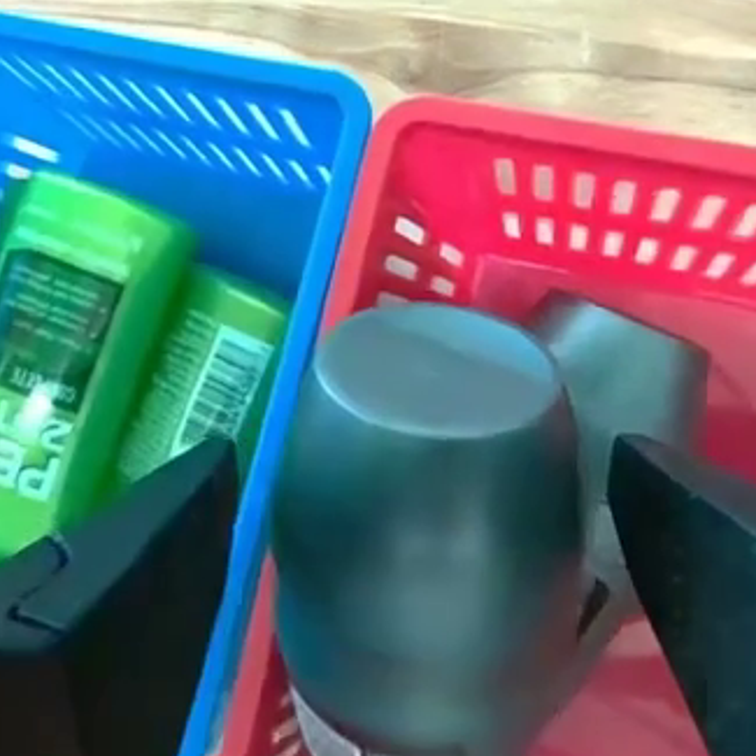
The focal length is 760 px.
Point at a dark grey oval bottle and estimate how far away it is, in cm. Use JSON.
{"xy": [426, 526], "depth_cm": 8.6}
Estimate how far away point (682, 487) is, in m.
0.09
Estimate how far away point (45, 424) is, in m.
0.15
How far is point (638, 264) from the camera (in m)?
0.16
